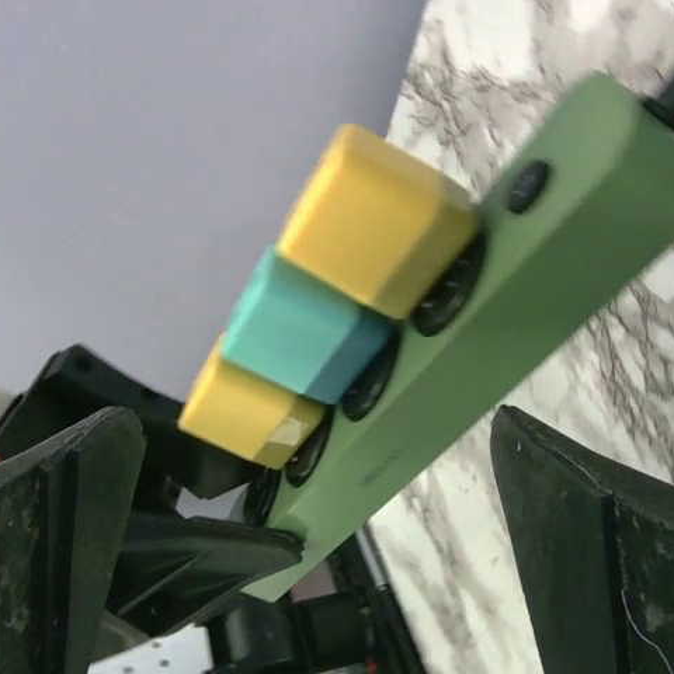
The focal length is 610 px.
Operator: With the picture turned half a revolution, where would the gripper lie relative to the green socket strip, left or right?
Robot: right
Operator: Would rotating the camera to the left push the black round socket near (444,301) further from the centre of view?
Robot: yes
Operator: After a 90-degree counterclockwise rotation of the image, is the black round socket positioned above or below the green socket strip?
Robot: below
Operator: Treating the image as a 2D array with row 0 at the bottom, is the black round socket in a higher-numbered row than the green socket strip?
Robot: no
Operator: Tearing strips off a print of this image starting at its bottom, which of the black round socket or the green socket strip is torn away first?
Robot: the black round socket
